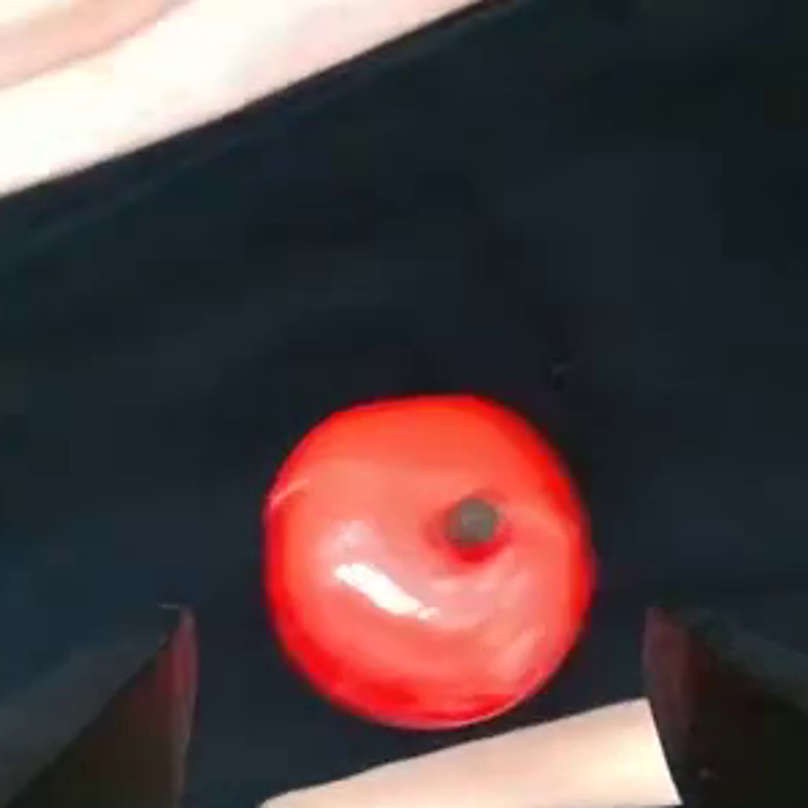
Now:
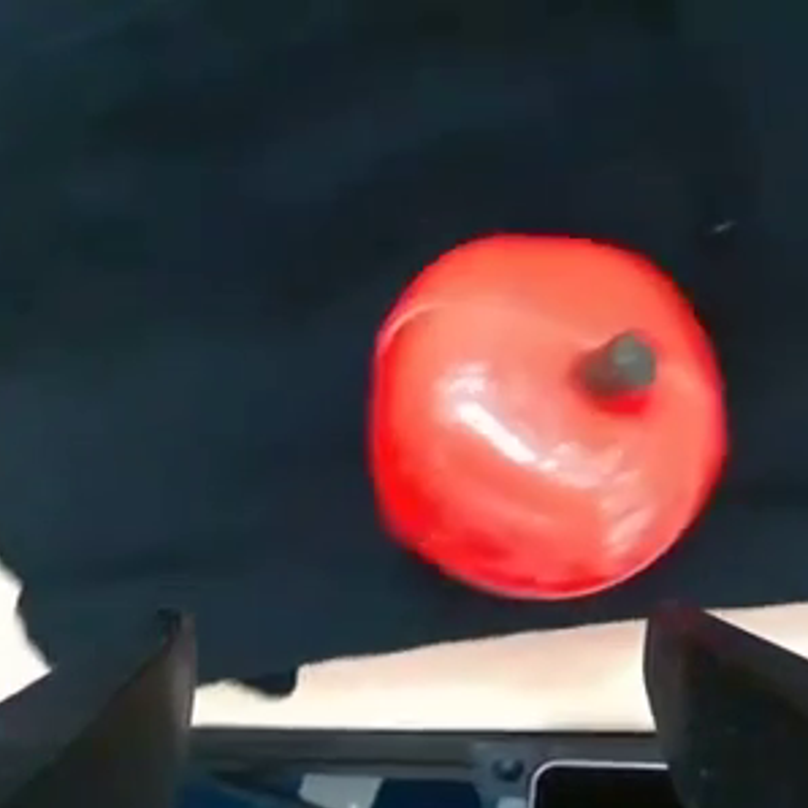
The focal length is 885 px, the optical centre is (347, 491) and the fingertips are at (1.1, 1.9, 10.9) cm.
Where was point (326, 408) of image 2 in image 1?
[238, 566]
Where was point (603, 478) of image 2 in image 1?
[480, 618]
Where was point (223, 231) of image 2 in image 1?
[122, 422]
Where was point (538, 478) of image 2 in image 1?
[421, 627]
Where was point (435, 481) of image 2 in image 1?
[331, 638]
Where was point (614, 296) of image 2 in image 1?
[467, 452]
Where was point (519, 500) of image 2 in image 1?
[408, 647]
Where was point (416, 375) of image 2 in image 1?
[301, 546]
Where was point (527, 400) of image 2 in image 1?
[400, 560]
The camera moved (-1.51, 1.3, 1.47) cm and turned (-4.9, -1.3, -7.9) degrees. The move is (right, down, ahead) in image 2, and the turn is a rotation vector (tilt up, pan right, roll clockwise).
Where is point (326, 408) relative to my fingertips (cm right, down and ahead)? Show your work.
Match in image 1: (238, 566)
Lens distortion: small
Without the rotation = (238, 566) rotated by (4.9, 1.3, 7.9) degrees = (255, 476)
Disparity in x = 255 - 326 = -71 px
Pixels from centre = 255 - 347 = -92 px
Depth = (focal length × move right - pixels from centre × move ahead) / disparity = (885 × (-1.51) - (-92) × 1.47) / (-71) = (-1336.35 - (-135.24)) / (-71) = -1201.11 / (-71) = 16.9 cm
Right of the camera = (x - centre x) × depth / focal length = (326 - 347) × 16.9 / 885 = -0.4 cm
Down from the camera = (y - centre y) × depth / focal length = (408 - 491) × 16.9 / 885 = -1.6 cm
Offset = (right, down, depth) - fingertips = (-0.4, -1.6, 16.9) - (1.1, 1.9, 10.9) = (-1.5, -3.5, 6.0) cm
Between the fingers? no
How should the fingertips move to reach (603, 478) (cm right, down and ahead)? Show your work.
Match in image 1: (480, 618)
Lens distortion: small
Without the rotation = (480, 618) rotated by (4.9, 1.3, 7.9) degrees = (486, 560)
Disparity in x = 486 - 603 = -117 px
Pixels from centre = 486 - 347 = 139 px
Depth = (focal length × move right - pixels from centre × move ahead) / disparity = (885 × (-1.51) - 139 × 1.47) / (-117) = (-1336.35 - 204.33) / (-117) = -1540.68 / (-117) = 13.2 cm
Right of the camera = (x - centre x) × depth / focal length = (603 - 347) × 13.2 / 885 = 3.8 cm
Down from the camera = (y - centre y) × depth / focal length = (478 - 491) × 13.2 / 885 = -0.2 cm
Offset = (right, down, depth) - fingertips = (3.8, -0.2, 13.2) - (1.1, 1.9, 10.9) = (2.7, -2.1, 2.3) cm
Between the fingers? no
